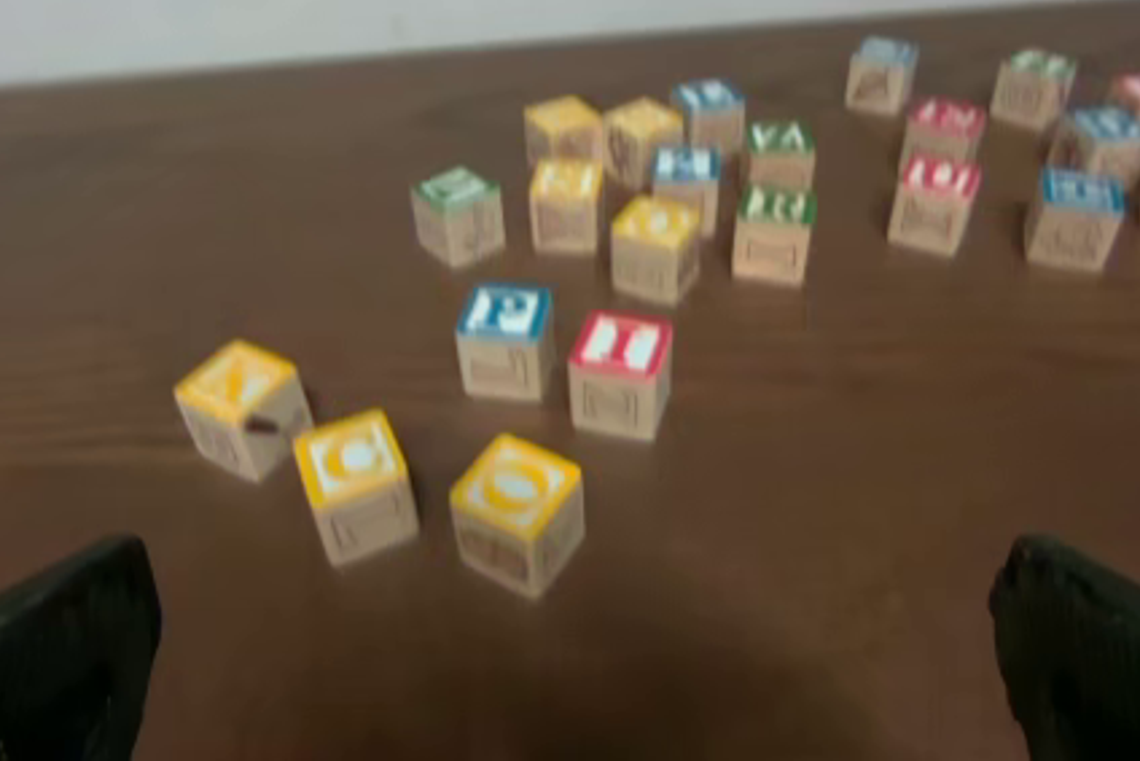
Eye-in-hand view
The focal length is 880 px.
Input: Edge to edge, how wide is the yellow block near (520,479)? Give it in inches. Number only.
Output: 1
